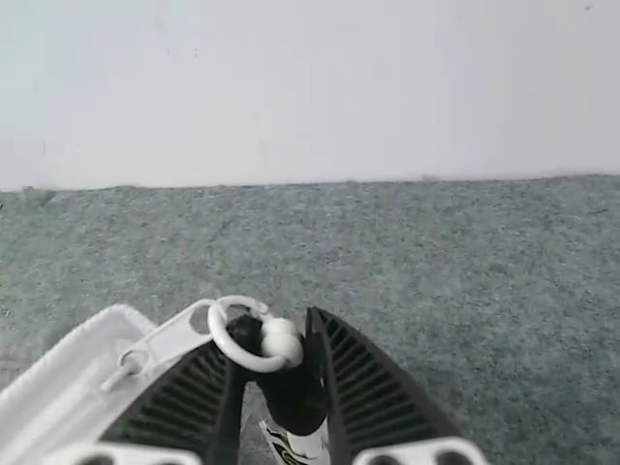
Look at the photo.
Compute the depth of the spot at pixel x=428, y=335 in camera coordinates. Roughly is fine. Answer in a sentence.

Seen from the camera, the spot at pixel x=428, y=335 lies at a depth of 318 millimetres.

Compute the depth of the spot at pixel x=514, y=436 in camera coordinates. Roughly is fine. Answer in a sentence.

Seen from the camera, the spot at pixel x=514, y=436 lies at a depth of 261 millimetres.

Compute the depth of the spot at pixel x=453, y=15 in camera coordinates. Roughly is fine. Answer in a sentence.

Seen from the camera, the spot at pixel x=453, y=15 lies at a depth of 335 millimetres.

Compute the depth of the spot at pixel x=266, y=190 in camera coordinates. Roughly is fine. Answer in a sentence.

Seen from the camera, the spot at pixel x=266, y=190 lies at a depth of 464 millimetres.

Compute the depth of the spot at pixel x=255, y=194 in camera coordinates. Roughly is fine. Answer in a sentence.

Seen from the camera, the spot at pixel x=255, y=194 lies at a depth of 466 millimetres.

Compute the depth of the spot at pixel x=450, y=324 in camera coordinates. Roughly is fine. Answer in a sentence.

Seen from the camera, the spot at pixel x=450, y=324 lies at a depth of 322 millimetres.

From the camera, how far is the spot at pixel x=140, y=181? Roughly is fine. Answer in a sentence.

The spot at pixel x=140, y=181 has a depth from the camera of 504 millimetres.

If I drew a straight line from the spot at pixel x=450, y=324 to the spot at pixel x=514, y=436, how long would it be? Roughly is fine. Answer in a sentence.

The vector from the spot at pixel x=450, y=324 to the spot at pixel x=514, y=436 has a length of 84 millimetres.

